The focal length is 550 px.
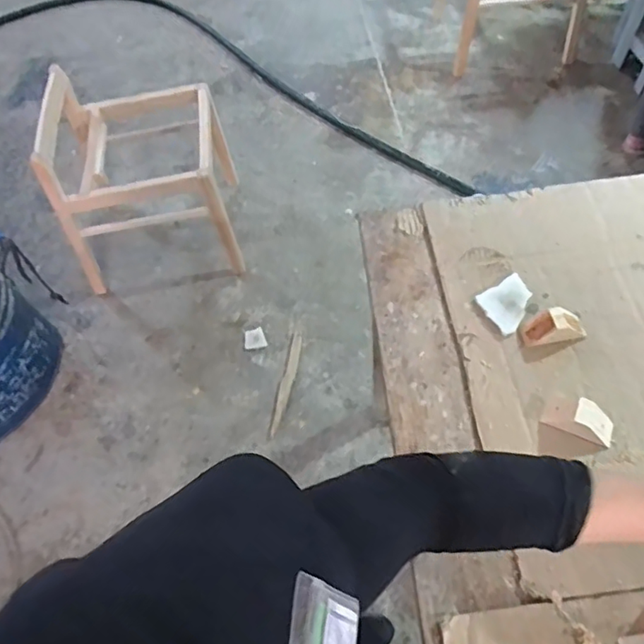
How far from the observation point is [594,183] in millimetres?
907

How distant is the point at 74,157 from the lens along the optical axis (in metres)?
2.244

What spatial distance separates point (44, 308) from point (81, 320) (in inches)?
8.33

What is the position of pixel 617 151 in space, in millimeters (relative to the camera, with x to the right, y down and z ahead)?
(1169, -675, 2168)

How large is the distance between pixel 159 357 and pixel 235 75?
1.600 meters

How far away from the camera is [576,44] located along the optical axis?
2.471m

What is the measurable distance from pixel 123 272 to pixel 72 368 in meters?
0.402

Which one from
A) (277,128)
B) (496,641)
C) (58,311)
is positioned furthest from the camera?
(277,128)

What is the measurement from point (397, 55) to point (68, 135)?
1.539m

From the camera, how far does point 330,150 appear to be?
2287mm

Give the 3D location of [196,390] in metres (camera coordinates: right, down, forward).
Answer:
(-0.373, 0.203, 1.629)

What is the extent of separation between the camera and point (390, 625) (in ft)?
4.284

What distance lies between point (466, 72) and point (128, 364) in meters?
1.957

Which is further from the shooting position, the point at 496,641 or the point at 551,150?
the point at 551,150

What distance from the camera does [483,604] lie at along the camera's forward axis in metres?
0.597

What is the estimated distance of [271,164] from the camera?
7.307 feet

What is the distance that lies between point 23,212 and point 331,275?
1311 mm

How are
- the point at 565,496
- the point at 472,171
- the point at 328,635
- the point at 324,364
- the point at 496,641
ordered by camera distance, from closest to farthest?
the point at 328,635, the point at 565,496, the point at 496,641, the point at 324,364, the point at 472,171

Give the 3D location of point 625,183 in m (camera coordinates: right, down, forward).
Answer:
(0.505, -0.230, 0.910)

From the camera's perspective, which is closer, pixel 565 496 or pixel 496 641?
pixel 565 496

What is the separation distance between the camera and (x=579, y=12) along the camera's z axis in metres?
2.373

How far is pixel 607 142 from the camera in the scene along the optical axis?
221.2cm
